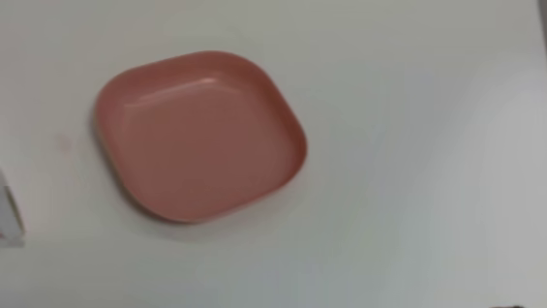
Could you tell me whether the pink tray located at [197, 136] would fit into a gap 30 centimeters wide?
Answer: Yes
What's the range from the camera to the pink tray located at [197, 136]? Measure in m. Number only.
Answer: 0.444
